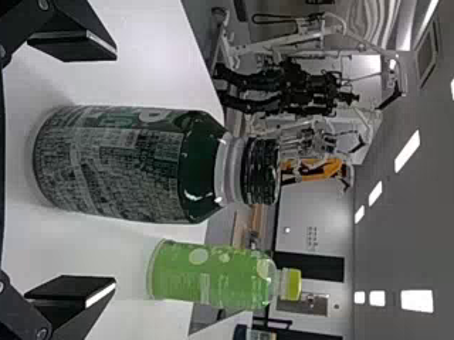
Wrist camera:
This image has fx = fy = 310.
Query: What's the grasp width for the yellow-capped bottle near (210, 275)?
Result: 5.6 cm
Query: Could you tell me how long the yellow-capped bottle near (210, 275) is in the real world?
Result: 14.8 cm
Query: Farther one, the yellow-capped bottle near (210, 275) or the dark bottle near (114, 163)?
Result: The yellow-capped bottle
